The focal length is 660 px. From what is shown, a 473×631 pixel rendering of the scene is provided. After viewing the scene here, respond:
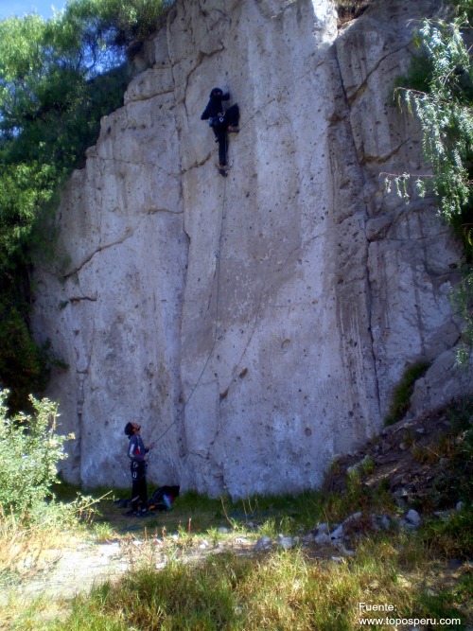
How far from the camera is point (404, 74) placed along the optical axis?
8.08 meters

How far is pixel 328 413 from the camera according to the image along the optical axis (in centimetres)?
814

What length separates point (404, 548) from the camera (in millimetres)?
4945

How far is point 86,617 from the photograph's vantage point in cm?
438

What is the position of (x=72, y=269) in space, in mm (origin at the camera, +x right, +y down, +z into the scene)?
(-3180, -898, 12812)

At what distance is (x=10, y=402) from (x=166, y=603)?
8.66 metres

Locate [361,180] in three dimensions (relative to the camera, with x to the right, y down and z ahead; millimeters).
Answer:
(1601, -1727, 8445)

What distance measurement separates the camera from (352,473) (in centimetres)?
655

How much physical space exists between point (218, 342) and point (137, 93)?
529 centimetres

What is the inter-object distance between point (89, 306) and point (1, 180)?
3.02 metres

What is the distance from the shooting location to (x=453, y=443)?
597 centimetres

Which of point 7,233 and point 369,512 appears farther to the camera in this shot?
point 7,233

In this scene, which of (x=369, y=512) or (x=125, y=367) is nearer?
(x=369, y=512)

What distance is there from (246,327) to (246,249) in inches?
45.8

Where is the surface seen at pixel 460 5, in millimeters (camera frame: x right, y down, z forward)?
(2281, -3163, 6742)

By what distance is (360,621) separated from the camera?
4.11 meters

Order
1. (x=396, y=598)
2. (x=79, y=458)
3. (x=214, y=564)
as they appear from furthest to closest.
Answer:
(x=79, y=458), (x=214, y=564), (x=396, y=598)

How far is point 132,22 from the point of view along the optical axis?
44.4 feet

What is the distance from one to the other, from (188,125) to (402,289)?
535cm

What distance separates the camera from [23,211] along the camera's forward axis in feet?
41.4

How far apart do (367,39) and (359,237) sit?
2633mm

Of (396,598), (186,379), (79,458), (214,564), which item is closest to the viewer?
(396,598)

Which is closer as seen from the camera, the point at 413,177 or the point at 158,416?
the point at 413,177
